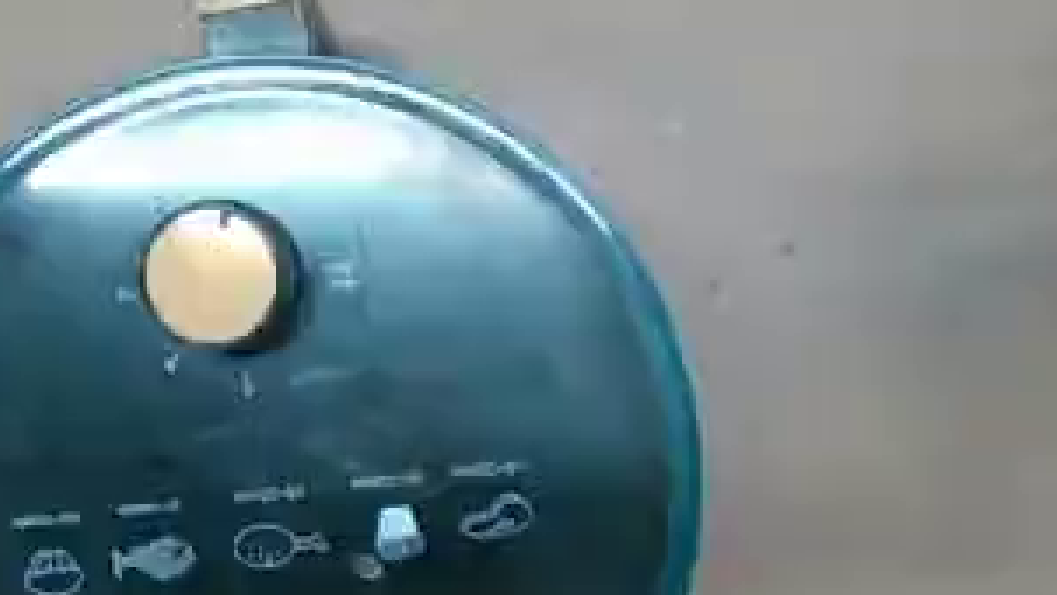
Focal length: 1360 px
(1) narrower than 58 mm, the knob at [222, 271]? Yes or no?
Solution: yes
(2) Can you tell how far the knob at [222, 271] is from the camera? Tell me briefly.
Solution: Roughly 305 mm from the viewpoint.
